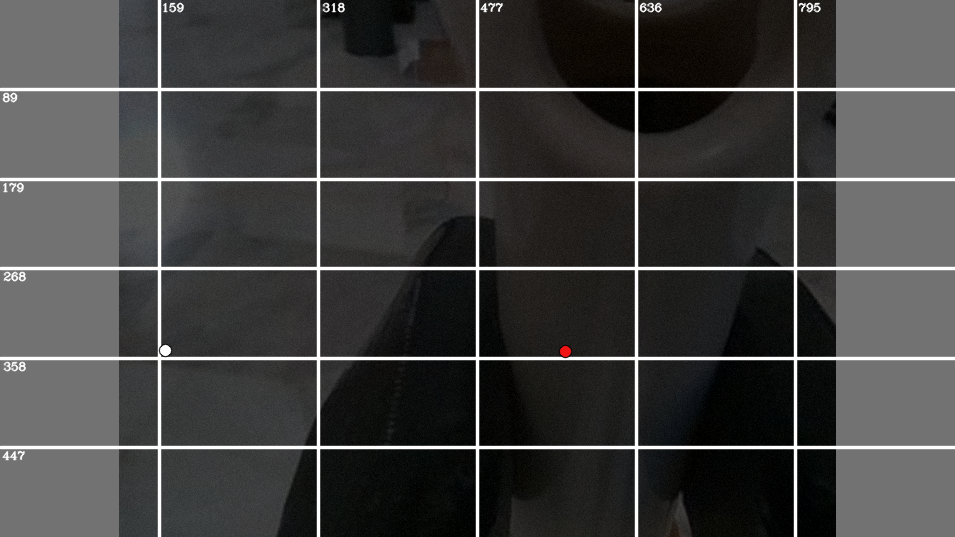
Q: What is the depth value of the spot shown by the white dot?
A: The spot shown by the white dot has a depth from the camera of 1.135 m.
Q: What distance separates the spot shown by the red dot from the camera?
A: The spot shown by the red dot appears at a camera distance of 0.065 m.
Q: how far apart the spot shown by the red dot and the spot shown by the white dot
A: The distance separating the spot shown by the red dot and the spot shown by the white dot is roughly 1.163 m.
